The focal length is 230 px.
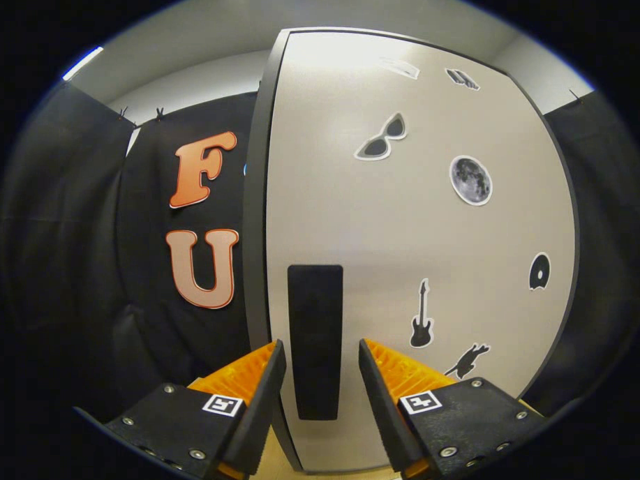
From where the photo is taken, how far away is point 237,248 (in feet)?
2.158

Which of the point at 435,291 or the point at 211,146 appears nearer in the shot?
the point at 435,291

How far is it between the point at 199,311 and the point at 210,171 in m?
0.555

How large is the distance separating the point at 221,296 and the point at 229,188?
0.399 meters

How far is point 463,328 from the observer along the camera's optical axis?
15.2 centimetres

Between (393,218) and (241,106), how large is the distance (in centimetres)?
89.1

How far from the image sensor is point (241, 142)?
69.3 centimetres

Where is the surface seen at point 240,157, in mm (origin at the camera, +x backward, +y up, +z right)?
(-687, 318, -265)

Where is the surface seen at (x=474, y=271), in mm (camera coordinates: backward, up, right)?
(-153, -28, 124)

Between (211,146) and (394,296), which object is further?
(211,146)

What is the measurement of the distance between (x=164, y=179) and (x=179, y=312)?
582 mm

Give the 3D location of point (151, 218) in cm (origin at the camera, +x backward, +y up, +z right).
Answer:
(-70.1, 10.4, -64.8)

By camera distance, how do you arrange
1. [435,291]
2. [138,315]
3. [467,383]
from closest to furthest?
[467,383] → [435,291] → [138,315]

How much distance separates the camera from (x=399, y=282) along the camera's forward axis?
157 mm

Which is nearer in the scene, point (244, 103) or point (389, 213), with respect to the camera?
point (389, 213)

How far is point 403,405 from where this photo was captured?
5.8cm

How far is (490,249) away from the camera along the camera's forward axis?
0.153 m

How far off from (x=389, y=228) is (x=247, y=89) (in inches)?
39.83

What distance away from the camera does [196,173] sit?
27.48 inches

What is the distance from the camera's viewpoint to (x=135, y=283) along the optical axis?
0.664 m

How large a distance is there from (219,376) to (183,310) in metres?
0.773

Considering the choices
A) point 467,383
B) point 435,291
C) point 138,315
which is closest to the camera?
point 467,383

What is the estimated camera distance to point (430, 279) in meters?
0.155
